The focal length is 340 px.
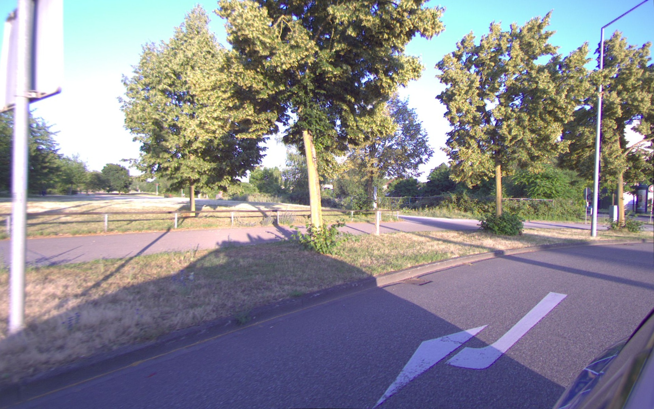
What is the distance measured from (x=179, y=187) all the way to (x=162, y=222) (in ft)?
8.66

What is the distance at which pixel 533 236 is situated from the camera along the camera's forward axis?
13.8 metres

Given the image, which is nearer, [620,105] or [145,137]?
[145,137]

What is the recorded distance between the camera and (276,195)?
161 feet

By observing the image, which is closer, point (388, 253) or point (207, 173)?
point (388, 253)

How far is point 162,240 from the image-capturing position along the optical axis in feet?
32.2

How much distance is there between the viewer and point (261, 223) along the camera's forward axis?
49.6ft

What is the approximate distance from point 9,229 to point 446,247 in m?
12.2

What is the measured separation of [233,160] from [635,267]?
12812 mm

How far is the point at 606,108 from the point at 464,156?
10317 millimetres

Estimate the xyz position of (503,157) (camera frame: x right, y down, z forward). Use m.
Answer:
(7.80, -1.80, 14.55)

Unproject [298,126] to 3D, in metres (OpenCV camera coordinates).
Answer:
(-0.62, -1.82, 8.69)

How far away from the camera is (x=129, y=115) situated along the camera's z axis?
42.7 feet

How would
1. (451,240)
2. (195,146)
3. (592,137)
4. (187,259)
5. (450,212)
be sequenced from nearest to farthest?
1. (187,259)
2. (451,240)
3. (195,146)
4. (592,137)
5. (450,212)

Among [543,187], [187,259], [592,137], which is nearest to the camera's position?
[187,259]

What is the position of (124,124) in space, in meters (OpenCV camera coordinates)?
(-8.01, -2.96, 13.68)

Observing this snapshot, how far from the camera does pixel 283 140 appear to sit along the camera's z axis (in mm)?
11557

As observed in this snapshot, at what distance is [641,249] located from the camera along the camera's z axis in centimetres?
1146

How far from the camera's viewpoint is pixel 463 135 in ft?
45.8

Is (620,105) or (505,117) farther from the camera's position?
(620,105)

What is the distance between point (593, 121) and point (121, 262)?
73.3ft

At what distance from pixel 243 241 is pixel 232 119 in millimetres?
3786

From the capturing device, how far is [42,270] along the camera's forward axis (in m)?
5.86
